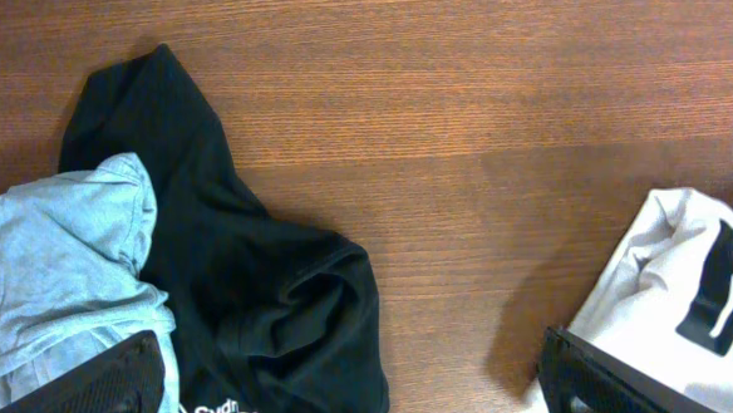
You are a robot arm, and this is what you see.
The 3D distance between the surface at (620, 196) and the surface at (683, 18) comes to 15.4 cm.
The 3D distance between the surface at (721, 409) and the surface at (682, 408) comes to 34.7 cm.
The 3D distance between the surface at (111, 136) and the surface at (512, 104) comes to 28.8 cm.
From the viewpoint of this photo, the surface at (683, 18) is 33.0 cm away.
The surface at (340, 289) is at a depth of 26.1 cm.
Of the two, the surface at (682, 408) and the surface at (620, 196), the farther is the surface at (620, 196).
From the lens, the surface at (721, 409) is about 30.6 cm away.
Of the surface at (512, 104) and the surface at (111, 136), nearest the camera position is the surface at (111, 136).
